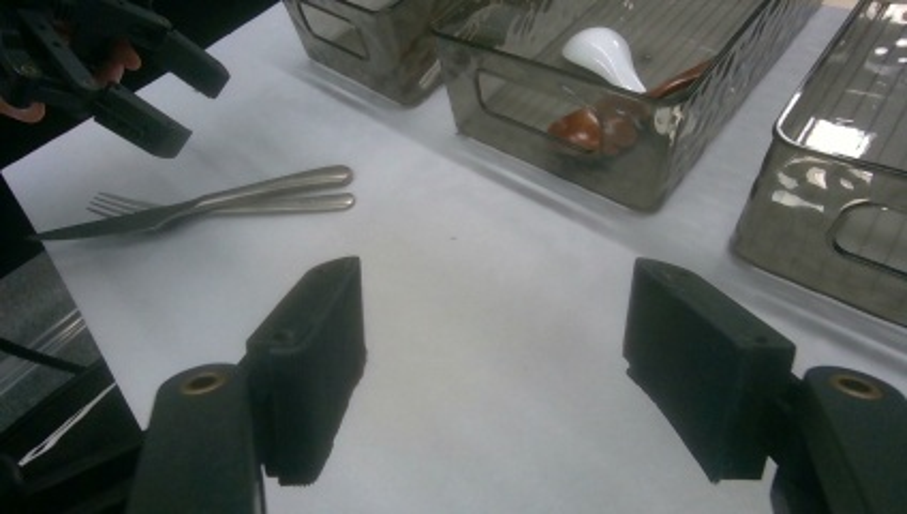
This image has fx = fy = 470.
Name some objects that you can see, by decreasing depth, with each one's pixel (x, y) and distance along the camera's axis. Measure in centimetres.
- transparent gray plastic bin: [546, 37]; 36.0 cm
- silver fork: [103, 204]; 35.0 cm
- silver knife: [152, 219]; 32.2 cm
- white spoon: [604, 52]; 32.0 cm
- transparent gray plastic bin: [386, 48]; 31.9 cm
- brown wooden spoon: [610, 129]; 22.8 cm
- transparent gray plastic bin: [826, 208]; 18.0 cm

